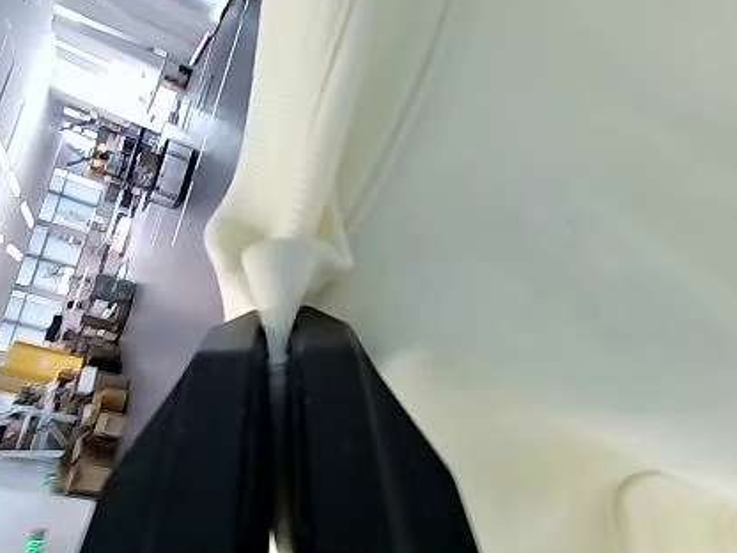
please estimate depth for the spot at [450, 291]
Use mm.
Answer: 107 mm
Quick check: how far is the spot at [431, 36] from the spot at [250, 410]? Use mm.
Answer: 82 mm
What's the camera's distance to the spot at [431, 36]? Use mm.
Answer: 110 mm
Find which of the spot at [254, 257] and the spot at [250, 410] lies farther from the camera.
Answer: the spot at [254, 257]
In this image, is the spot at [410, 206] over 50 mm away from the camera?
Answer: yes
